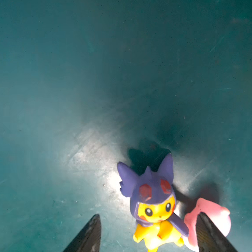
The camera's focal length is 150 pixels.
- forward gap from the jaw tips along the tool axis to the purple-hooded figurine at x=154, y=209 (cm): 1.0
